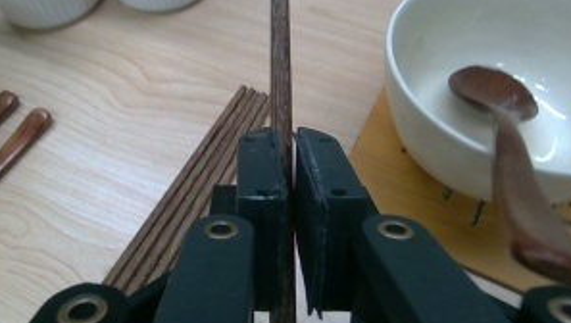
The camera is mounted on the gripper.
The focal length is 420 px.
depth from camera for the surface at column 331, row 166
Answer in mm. Maybe 88 mm.
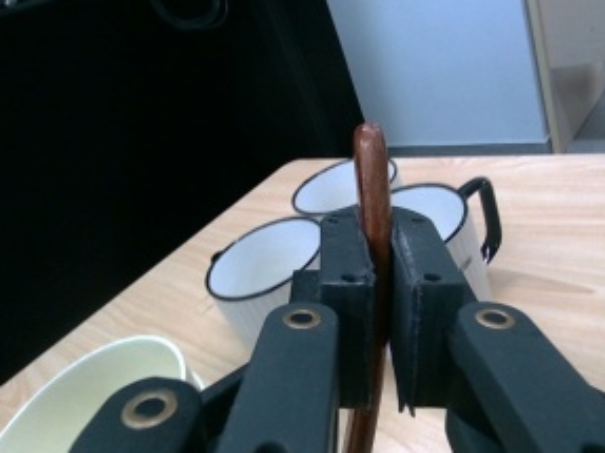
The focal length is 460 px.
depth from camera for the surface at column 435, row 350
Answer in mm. Maybe 78 mm.
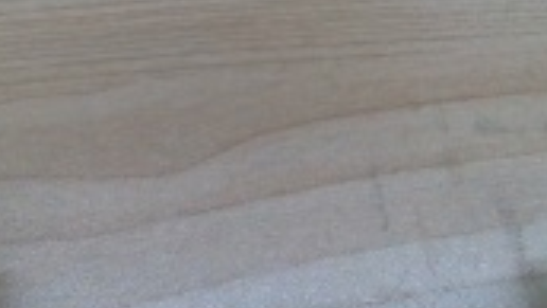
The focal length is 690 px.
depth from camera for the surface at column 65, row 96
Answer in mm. Maybe 112 mm.
